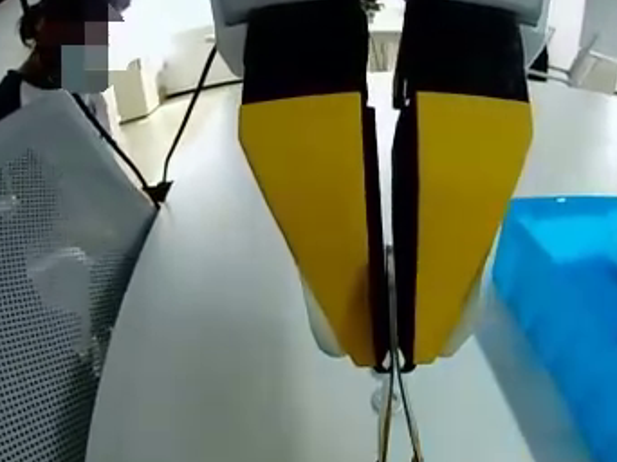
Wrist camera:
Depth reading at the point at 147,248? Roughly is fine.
Depth: 296mm.
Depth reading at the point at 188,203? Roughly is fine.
Depth: 350mm.
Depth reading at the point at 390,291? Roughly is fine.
Depth: 64mm.
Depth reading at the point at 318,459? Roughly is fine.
Depth: 142mm.
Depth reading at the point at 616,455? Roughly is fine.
Depth: 96mm.
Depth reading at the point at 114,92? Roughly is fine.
Depth: 3633mm.
